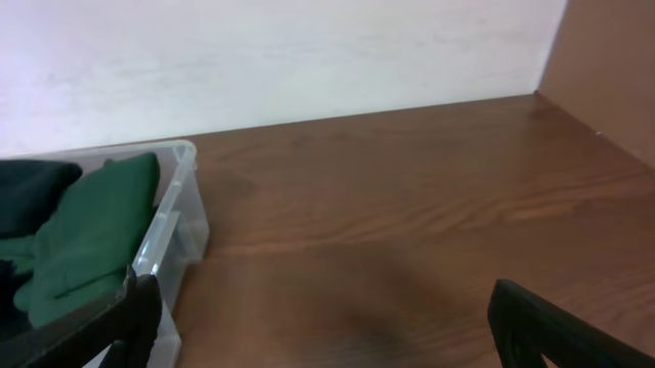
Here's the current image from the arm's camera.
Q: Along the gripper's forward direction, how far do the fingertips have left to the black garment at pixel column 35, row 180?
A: Around 10.2 inches to go.
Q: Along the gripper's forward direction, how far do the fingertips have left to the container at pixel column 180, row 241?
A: Around 10.0 inches to go.
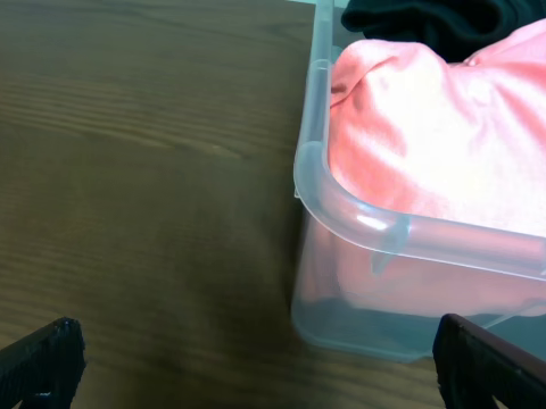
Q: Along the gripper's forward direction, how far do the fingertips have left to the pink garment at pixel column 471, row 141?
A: Around 3.1 inches to go.
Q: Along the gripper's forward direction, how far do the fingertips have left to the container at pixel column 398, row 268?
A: Around 1.8 inches to go.
